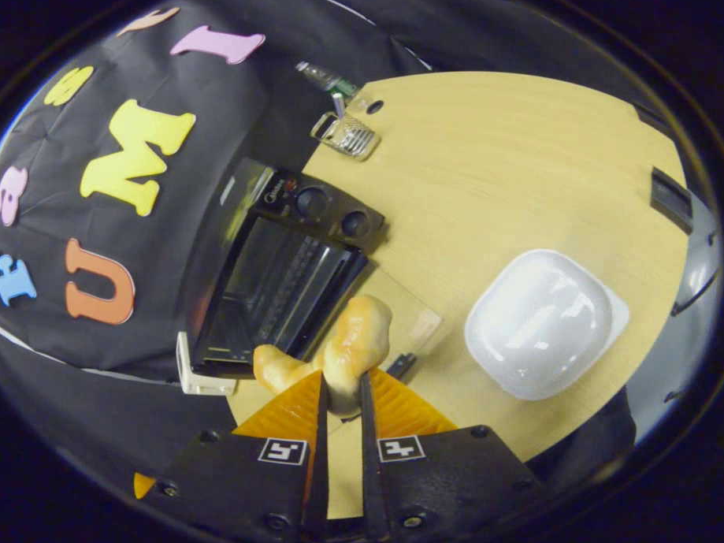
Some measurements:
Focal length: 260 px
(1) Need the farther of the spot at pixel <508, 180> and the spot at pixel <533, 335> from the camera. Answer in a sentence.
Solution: The spot at pixel <508, 180> is more distant.
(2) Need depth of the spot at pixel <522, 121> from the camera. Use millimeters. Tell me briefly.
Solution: 249 mm or so.
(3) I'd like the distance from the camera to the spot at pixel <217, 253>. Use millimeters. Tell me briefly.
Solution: Depth: 283 mm.
